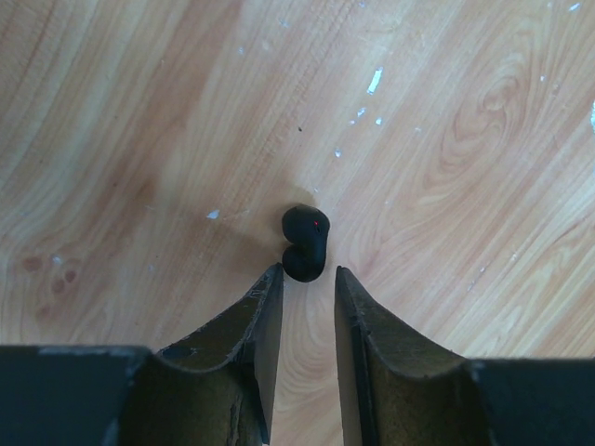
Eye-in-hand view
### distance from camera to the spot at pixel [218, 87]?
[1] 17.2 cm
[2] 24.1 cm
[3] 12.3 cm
3

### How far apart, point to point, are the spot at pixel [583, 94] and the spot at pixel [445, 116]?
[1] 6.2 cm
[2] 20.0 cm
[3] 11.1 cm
1

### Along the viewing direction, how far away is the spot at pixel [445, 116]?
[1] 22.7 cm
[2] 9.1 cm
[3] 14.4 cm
3

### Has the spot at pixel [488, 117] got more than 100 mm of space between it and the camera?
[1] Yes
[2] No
1

